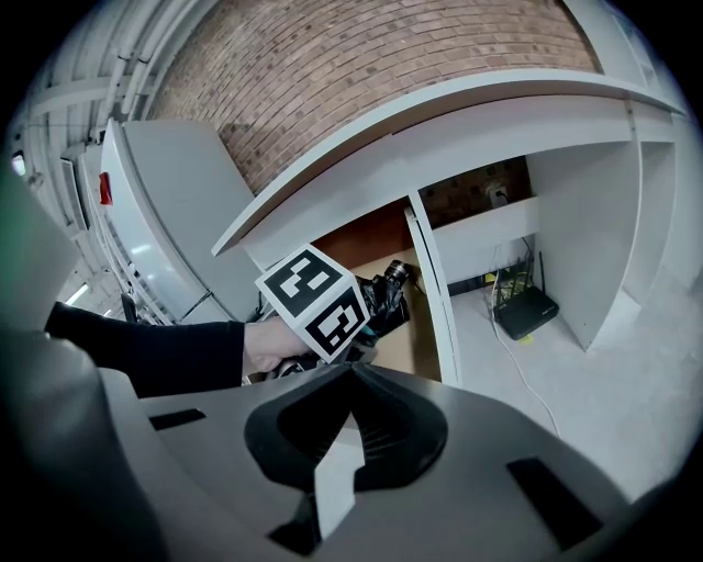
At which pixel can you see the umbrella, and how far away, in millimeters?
[390,295], 248 millimeters

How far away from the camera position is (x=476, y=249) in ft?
1.950

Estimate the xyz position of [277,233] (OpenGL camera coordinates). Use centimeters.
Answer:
(-12.4, 8.1, -25.8)

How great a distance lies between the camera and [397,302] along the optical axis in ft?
0.807

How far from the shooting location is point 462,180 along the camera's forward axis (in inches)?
21.20

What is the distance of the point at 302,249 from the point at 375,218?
16.7cm

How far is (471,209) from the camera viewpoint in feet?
1.948

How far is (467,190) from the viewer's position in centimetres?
55.9

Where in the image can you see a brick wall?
(363, 78)

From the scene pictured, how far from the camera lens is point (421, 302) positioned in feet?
0.864

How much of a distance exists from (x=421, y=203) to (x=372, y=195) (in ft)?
0.207

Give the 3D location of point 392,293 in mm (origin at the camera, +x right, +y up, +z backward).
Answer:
(62, -18, -249)

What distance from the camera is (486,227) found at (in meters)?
0.522

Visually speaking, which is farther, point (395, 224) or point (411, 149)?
point (395, 224)

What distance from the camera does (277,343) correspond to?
0.146 metres

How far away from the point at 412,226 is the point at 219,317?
599mm

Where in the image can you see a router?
[526,313]

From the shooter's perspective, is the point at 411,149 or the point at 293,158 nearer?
the point at 411,149

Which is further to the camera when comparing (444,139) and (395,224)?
(395,224)

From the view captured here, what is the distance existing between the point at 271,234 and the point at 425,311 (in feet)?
0.936
